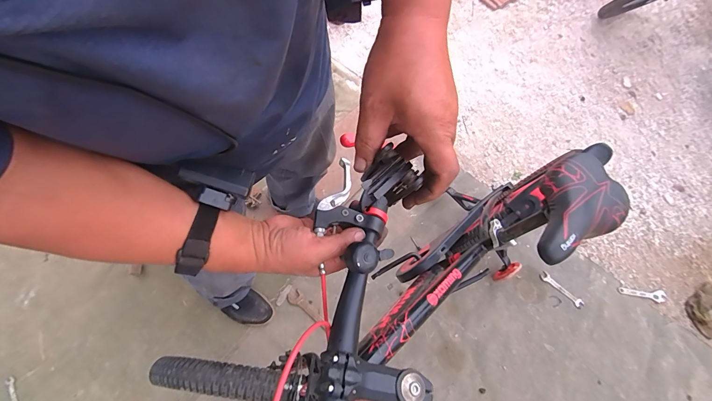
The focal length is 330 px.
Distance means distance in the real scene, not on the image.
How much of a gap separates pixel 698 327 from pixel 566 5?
1.753 m

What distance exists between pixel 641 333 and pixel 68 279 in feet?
6.259

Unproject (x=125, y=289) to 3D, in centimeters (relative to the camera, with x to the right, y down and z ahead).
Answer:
(-73.0, 28.1, 106.0)

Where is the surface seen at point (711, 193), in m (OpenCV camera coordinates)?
(1.476, -0.030, 1.386)

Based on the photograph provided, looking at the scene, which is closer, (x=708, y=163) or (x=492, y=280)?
(x=492, y=280)

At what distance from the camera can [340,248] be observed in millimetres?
359

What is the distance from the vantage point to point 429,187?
0.942 feet

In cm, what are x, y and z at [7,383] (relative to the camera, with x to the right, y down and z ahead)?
(-98.2, 51.4, 94.1)

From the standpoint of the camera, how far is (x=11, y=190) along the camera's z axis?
0.229 metres

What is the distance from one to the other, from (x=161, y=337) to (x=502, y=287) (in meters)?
1.136

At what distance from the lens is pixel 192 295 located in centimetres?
108.7

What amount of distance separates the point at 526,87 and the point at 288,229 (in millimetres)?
1696

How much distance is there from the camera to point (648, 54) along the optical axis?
175.8cm

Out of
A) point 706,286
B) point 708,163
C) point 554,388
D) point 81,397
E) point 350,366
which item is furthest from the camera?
point 708,163

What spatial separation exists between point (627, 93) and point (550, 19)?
0.586 meters

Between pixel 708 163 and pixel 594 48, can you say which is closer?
pixel 708 163

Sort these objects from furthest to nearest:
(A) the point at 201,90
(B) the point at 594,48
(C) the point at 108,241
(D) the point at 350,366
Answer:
1. (B) the point at 594,48
2. (D) the point at 350,366
3. (C) the point at 108,241
4. (A) the point at 201,90

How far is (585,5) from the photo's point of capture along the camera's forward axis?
1.937 metres

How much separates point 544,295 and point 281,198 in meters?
0.985

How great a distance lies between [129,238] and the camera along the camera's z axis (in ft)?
0.913

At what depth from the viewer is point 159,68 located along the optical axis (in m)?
0.193

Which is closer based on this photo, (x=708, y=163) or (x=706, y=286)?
(x=706, y=286)

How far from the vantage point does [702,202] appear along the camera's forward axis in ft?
4.537
